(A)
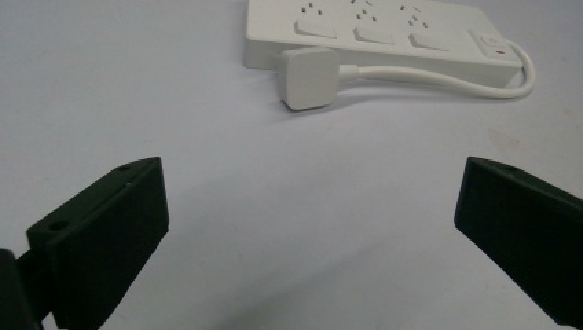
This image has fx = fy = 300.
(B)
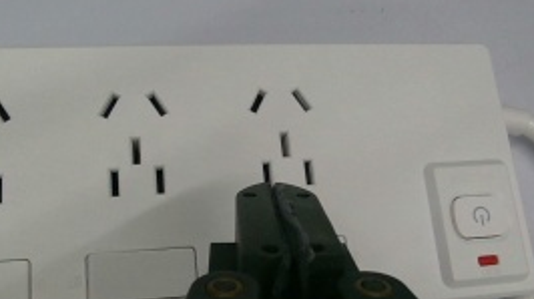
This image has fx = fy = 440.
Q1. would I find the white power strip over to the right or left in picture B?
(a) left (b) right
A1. (a) left

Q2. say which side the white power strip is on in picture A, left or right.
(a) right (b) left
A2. (a) right

